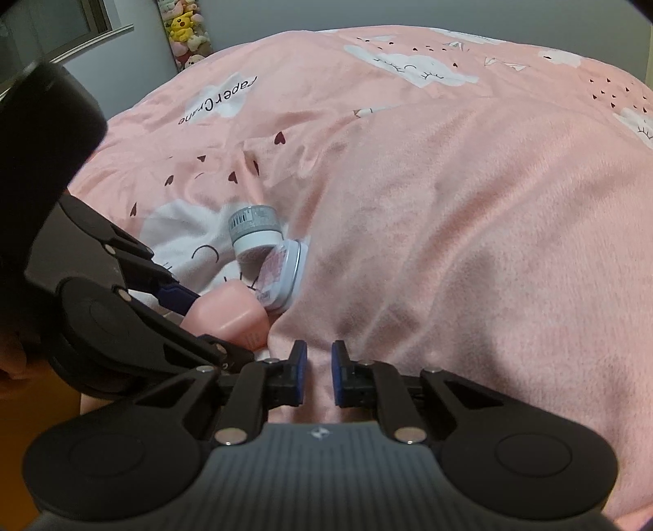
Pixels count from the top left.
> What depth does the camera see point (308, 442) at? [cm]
5.5
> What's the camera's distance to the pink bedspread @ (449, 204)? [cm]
12.1
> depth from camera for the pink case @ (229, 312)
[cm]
18.5
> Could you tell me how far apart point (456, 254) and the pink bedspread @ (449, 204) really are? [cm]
2.8
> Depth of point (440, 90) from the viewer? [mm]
364
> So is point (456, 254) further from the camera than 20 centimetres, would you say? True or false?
false
